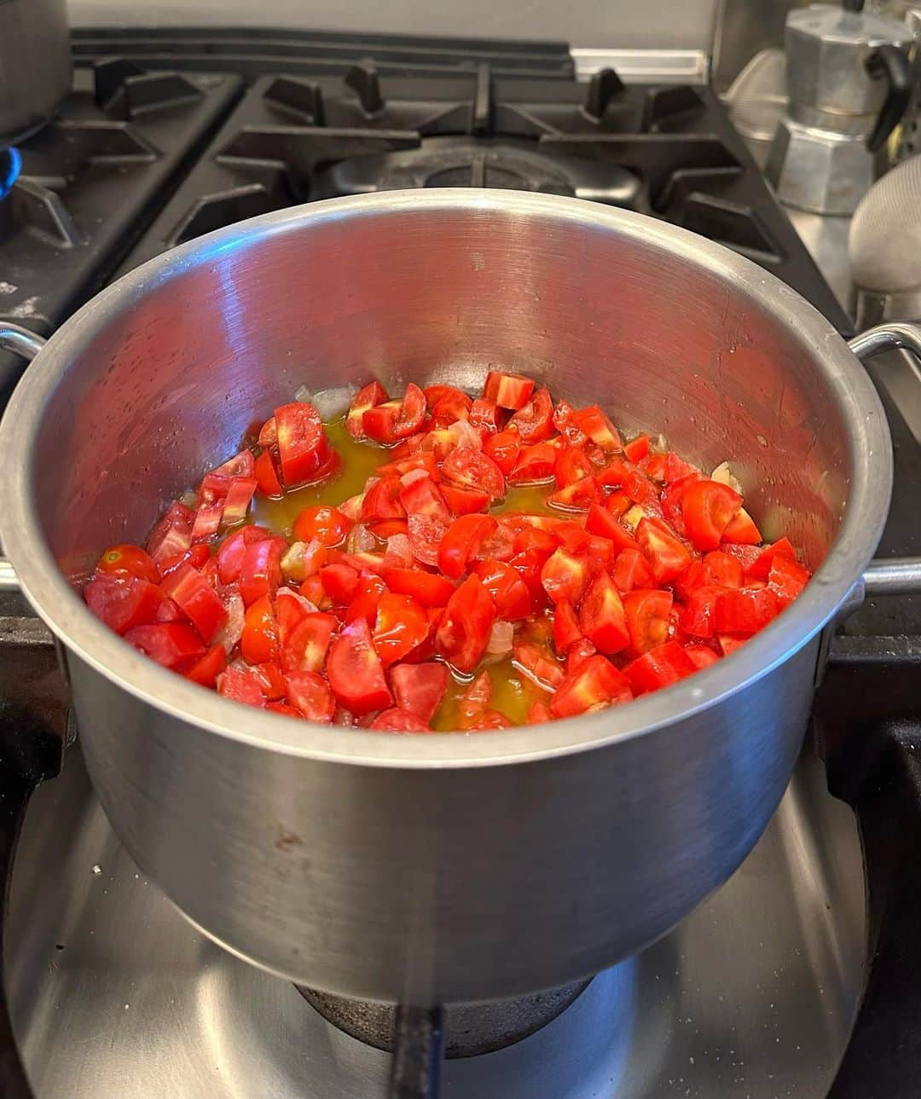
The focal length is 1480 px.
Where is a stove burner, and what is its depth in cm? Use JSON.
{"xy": [483, 173], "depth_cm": 57.2}
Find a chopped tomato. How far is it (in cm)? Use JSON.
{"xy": [357, 670], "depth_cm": 39.9}
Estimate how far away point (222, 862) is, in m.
0.331
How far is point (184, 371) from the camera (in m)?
0.466
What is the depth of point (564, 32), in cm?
73.0
